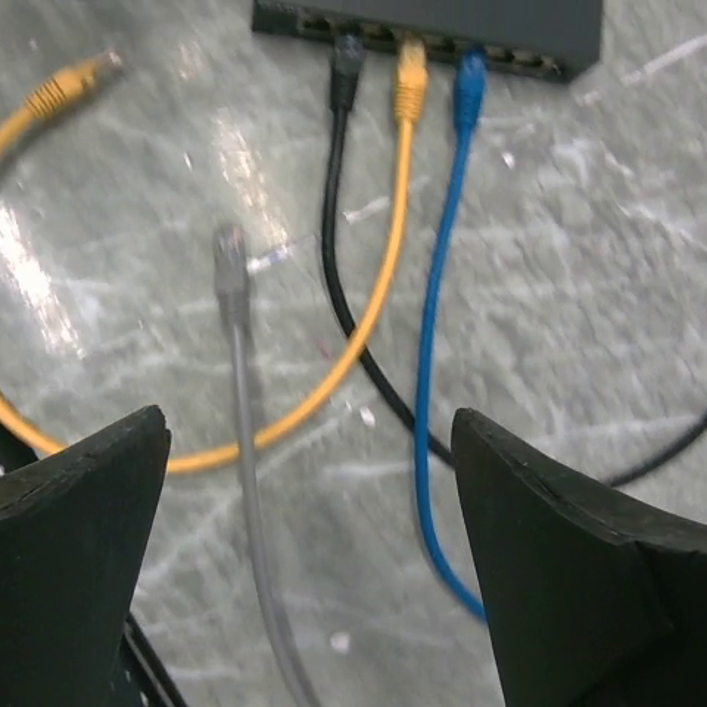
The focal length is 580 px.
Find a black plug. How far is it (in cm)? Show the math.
Location: (348, 59)
Endpoints: (336, 111), (353, 35)
Size in pixels = √((353 - 336)² + (111 - 35)²) = 78 px
Actual size ≈ 3.3 cm
Distance from the camera = focal length · actual size / size in pixels = 580 · 3.3 / 78 = 24.5 cm
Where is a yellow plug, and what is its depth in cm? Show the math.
Location: (410, 72)
Endpoints: (409, 121), (414, 38)
Size in pixels = √((414 - 409)² + (121 - 38)²) = 83 px
Actual size ≈ 3.5 cm
Distance from the camera = focal length · actual size / size in pixels = 580 · 3.5 / 83 = 24.5 cm
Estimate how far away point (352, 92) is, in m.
0.251
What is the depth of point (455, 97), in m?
0.267
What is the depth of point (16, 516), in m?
0.079
